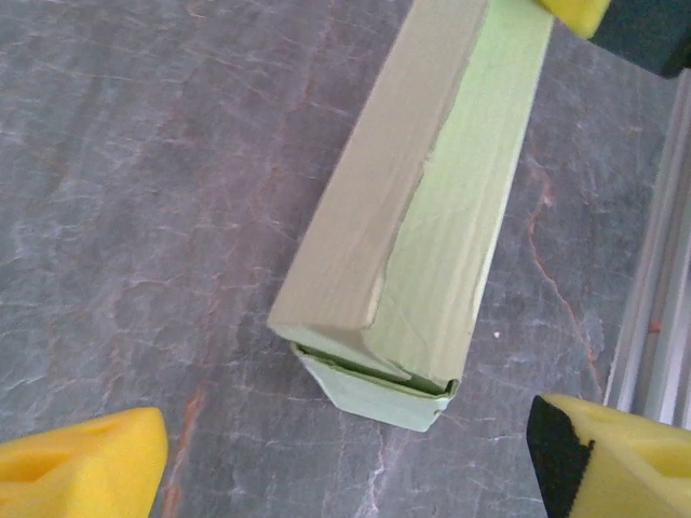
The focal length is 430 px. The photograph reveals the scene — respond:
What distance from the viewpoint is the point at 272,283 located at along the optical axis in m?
0.20

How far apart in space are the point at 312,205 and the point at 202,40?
0.342 ft

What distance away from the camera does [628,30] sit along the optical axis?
5.28 inches

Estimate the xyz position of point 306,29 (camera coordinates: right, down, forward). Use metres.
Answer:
(-0.020, -0.132, 0.241)

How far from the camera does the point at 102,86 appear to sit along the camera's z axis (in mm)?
196

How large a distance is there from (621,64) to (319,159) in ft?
0.90

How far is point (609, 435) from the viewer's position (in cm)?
7.1

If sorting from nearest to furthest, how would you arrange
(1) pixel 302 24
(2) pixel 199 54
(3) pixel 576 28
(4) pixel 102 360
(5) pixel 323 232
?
(5) pixel 323 232
(3) pixel 576 28
(4) pixel 102 360
(2) pixel 199 54
(1) pixel 302 24

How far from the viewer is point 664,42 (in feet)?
0.44

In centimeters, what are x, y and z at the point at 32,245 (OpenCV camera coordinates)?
(-12.4, -0.6, 17.0)

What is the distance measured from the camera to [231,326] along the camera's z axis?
0.18 metres

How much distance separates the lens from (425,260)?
99 millimetres

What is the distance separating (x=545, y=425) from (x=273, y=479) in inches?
4.94

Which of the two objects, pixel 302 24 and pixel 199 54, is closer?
pixel 199 54

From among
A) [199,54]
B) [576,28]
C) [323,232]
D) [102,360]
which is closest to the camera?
[323,232]

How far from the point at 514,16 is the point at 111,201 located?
0.562 feet

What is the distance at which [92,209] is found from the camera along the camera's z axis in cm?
18.0

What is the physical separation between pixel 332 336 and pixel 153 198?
5.31 inches

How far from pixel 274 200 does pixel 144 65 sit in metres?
0.09

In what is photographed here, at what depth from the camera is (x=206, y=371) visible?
177 millimetres

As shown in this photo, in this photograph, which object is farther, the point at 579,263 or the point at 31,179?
the point at 579,263

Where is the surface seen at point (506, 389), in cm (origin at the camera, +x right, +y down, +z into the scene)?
(8.7, 6.7, 22.0)
